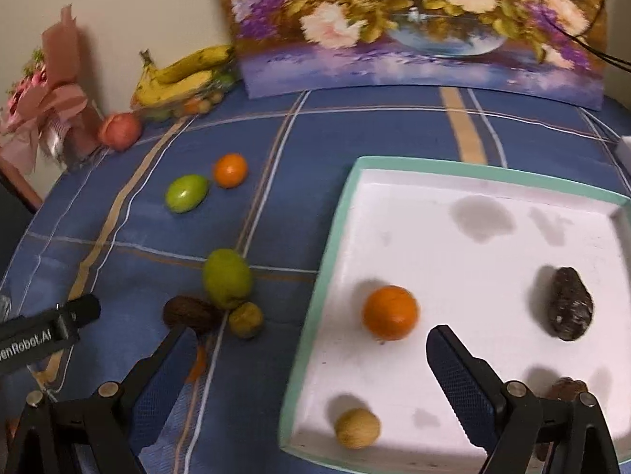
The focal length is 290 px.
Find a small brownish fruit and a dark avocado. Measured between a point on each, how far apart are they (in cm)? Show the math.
Small brownish fruit: pixel (245, 320), depth ≈ 19.8 cm
Dark avocado: pixel (189, 313), depth ≈ 20.4 cm
Offset in the image plane ≈ 4.6 cm
Depth offset = 20.4 − 19.8 = 0.6 cm
Straight-line distance = √(offset in the image plane² + depth offset²) = √(4.6² + 0.6²) = 4.6 cm
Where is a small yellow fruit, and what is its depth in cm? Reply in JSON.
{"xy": [358, 428], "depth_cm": 13.9}
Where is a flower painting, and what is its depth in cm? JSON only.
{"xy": [411, 8], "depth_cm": 27.1}
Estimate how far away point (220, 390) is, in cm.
19.0
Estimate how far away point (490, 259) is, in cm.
19.4
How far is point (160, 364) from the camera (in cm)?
7.7
